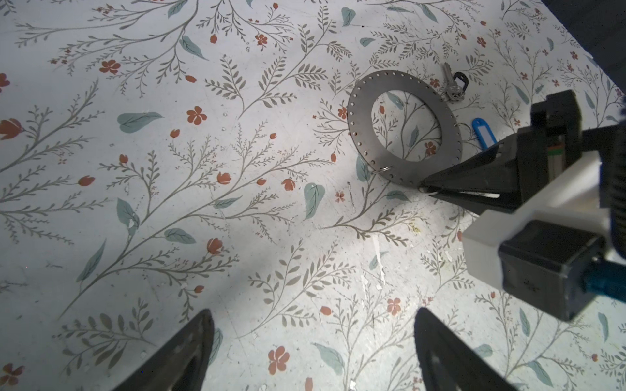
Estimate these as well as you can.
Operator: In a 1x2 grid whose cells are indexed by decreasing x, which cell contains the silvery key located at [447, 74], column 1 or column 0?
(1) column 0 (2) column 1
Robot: (1)
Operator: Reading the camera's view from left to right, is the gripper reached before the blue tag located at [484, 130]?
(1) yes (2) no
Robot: (1)
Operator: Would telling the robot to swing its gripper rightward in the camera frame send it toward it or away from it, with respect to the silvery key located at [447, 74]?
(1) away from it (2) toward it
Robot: (2)
